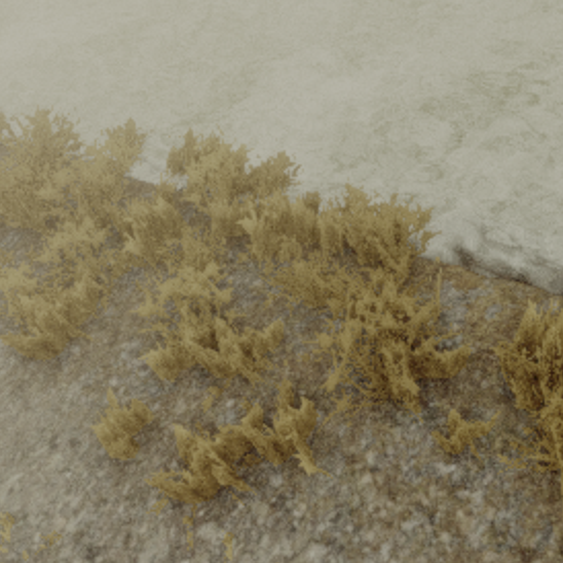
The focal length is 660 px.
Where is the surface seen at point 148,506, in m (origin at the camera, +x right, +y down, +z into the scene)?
(-0.66, 1.16, 4.02)

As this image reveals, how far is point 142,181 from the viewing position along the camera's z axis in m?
6.26

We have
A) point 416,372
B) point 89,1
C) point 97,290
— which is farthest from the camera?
point 89,1

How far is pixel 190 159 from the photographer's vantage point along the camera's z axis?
573 cm

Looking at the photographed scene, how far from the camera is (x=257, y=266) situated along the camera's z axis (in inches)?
192

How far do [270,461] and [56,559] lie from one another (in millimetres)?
1214

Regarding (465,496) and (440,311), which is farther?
(440,311)

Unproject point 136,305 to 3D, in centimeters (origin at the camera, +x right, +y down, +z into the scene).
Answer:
(-97, 12, 501)

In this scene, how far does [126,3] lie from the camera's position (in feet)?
32.9

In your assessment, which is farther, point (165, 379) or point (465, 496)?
point (165, 379)

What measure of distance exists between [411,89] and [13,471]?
4540 millimetres

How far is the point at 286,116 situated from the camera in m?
6.79

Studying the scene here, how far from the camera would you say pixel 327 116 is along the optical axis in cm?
656

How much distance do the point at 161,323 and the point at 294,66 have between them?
162 inches

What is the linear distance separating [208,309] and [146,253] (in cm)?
101

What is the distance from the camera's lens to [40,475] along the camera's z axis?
4.42 meters

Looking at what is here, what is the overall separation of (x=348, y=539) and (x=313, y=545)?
0.18 metres

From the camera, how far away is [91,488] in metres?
4.23

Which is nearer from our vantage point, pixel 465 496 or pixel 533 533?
pixel 533 533

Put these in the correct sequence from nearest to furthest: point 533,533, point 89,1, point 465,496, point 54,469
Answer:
point 533,533
point 465,496
point 54,469
point 89,1

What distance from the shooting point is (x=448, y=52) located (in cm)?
656

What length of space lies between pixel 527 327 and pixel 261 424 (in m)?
1.60

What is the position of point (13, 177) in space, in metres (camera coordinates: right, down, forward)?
(-2.03, -0.86, 5.54)
